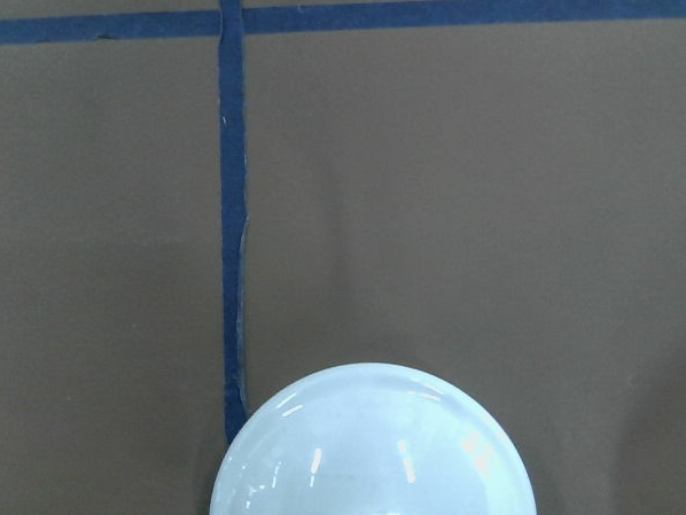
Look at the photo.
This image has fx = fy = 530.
Find the depth of pixel (397, 367). -> ~7.6 inches
What's the as-the-crow-flies distance from pixel (397, 367) to pixel (595, 411)? -> ~2.8 inches
What's the camera's distance to pixel (398, 4)? -> ~7.8 inches
How far is pixel (398, 4) to pixel (359, 264)? -> ~3.8 inches
